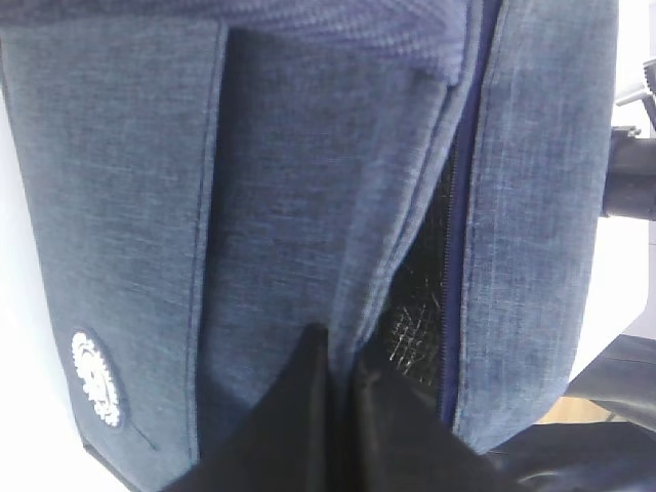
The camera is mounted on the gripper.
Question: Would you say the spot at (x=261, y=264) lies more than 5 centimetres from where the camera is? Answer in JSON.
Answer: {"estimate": true}

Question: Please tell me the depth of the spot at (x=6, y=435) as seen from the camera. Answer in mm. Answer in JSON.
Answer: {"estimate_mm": 234}

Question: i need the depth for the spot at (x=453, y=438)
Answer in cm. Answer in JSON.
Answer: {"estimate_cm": 7.4}

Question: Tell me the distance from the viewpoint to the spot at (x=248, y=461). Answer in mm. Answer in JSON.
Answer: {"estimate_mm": 67}

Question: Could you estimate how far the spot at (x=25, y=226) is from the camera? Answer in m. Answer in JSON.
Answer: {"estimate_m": 0.221}

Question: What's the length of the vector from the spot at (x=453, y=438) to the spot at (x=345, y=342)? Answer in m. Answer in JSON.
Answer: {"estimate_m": 0.034}

